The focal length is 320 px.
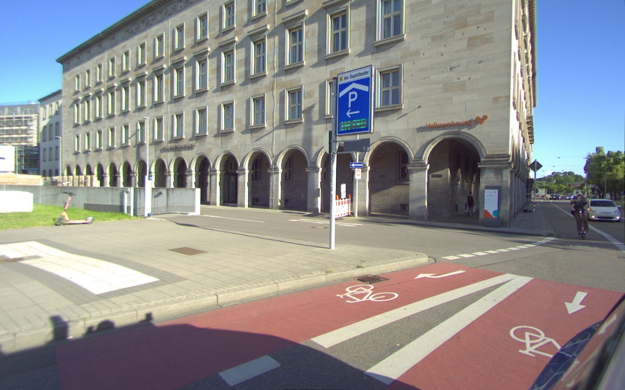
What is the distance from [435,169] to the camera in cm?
2079

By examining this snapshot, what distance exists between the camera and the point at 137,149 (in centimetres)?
3603

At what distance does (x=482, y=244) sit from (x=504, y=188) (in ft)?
21.6

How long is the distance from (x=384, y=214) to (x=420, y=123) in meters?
5.68

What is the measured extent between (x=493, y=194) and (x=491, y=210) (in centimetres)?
76

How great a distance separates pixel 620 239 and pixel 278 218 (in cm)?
1444

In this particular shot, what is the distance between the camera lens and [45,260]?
641cm

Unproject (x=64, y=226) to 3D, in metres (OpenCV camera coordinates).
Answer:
(-8.73, 1.21, 11.55)

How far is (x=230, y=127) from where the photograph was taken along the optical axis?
27.4 meters

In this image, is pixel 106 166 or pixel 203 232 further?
pixel 106 166

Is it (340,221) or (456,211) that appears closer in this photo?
(340,221)

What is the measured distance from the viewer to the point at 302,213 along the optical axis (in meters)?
21.1

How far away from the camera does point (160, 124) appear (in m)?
33.6

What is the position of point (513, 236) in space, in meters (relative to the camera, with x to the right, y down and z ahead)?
(8.08, 1.70, 12.73)

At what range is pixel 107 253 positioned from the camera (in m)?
6.90

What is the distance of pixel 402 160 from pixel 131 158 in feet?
97.1

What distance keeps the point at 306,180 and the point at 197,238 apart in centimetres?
1792

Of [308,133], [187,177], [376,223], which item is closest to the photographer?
[376,223]

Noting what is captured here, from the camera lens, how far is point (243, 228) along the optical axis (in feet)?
41.3

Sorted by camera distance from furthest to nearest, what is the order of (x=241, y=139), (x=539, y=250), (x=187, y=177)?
(x=187, y=177)
(x=241, y=139)
(x=539, y=250)

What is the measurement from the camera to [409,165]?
715 inches

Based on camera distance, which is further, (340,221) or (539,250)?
(340,221)

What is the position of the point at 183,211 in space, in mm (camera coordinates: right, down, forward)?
(-7290, 1142, 18832)
